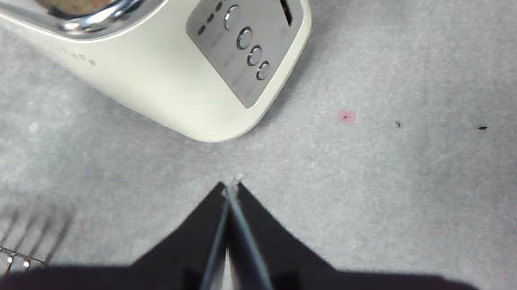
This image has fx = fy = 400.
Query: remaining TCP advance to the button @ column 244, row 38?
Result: In the gripper's forward direction, the gap from the tips to the button @ column 244, row 38 measures 4.8in.
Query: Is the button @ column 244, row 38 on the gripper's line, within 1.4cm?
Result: Nope.
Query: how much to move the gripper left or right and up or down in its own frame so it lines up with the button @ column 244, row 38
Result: Aligning the claw with the button @ column 244, row 38 in the end effector's frame takes 0.2in to the right and 1.0in up.
